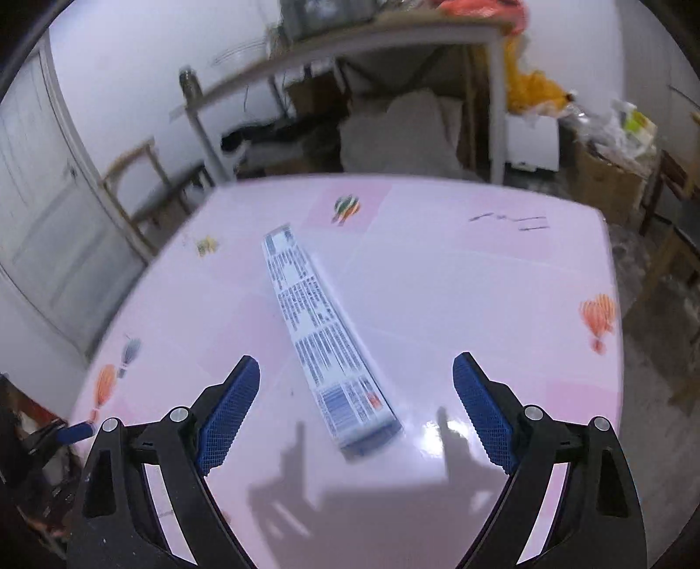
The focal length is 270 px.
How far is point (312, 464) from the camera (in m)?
0.160
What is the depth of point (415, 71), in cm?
105.8
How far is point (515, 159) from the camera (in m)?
1.059
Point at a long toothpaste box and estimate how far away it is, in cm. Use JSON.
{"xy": [351, 402], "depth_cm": 14.2}
